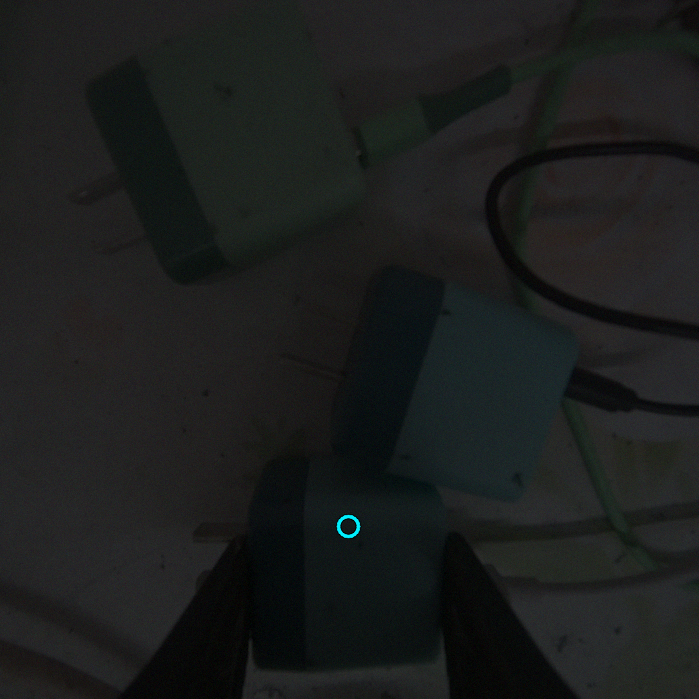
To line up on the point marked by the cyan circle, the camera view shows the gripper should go up.
